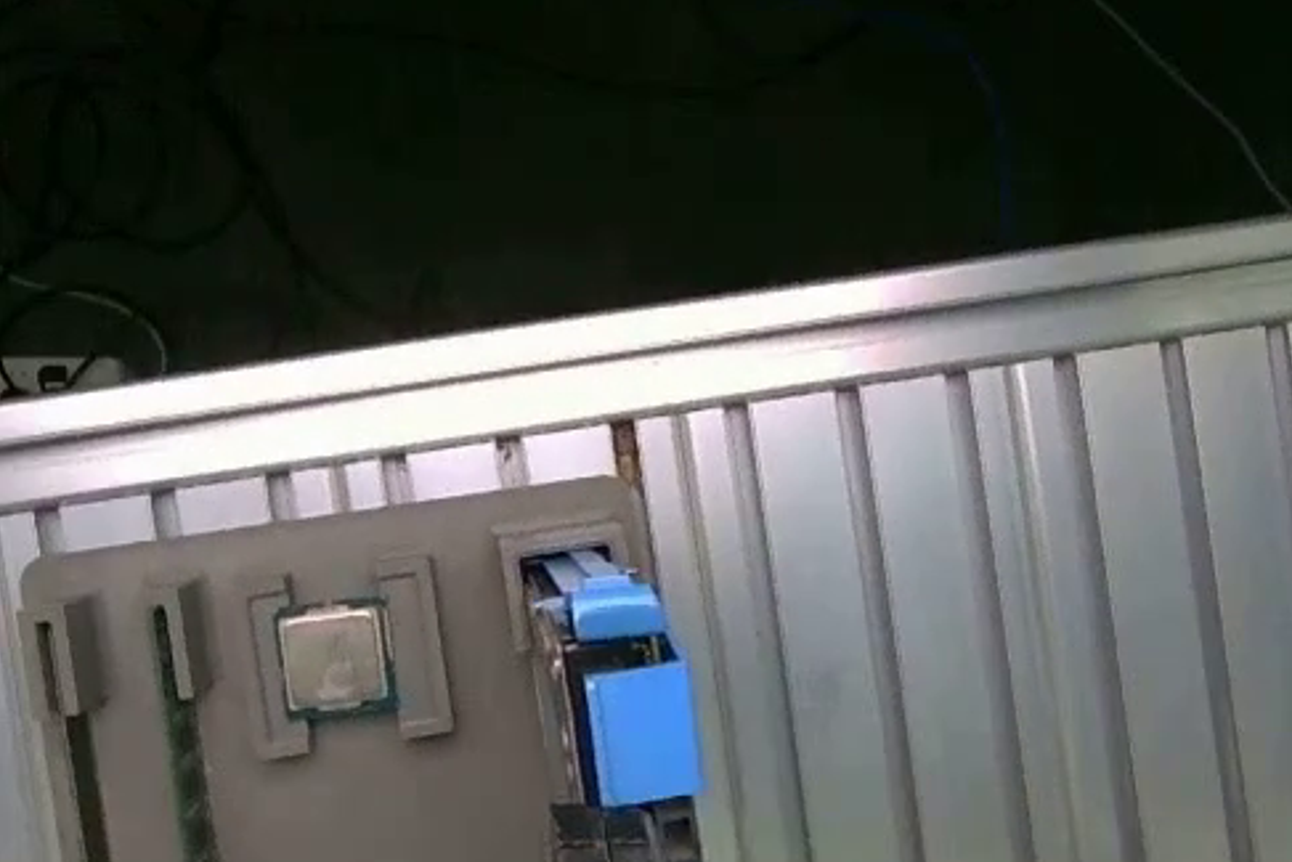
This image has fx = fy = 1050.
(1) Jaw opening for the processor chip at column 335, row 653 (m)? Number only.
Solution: 0.034
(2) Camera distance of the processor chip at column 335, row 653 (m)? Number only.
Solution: 0.339
